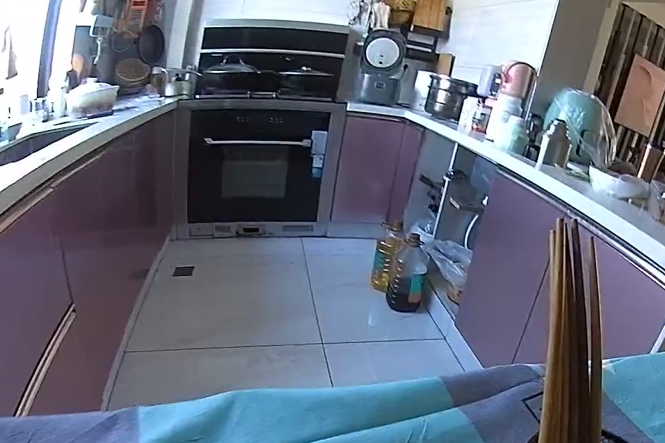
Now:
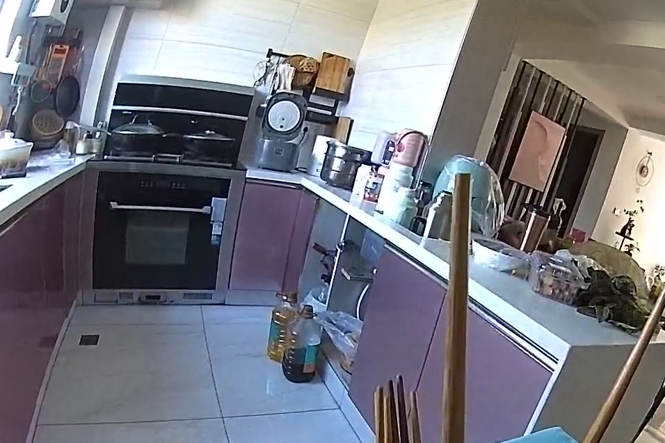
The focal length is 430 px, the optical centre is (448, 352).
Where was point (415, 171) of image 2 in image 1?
[524, 102]
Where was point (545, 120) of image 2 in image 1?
[648, 64]
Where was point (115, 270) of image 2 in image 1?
[210, 204]
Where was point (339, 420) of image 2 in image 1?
[443, 349]
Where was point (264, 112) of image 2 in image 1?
[361, 49]
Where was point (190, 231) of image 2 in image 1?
[289, 165]
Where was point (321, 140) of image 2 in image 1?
[423, 75]
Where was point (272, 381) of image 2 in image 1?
[375, 311]
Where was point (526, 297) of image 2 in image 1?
[648, 223]
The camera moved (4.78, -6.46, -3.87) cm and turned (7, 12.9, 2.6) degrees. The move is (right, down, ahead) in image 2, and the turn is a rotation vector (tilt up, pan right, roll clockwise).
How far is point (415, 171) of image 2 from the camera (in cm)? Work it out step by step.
Match in image 1: (524, 102)
Lens distortion: too large to triangulate
Depth ≈ 177.3 cm
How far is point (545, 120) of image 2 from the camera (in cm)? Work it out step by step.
Match in image 1: (648, 64)
Lens distortion: too large to triangulate
Depth ≈ 339.5 cm
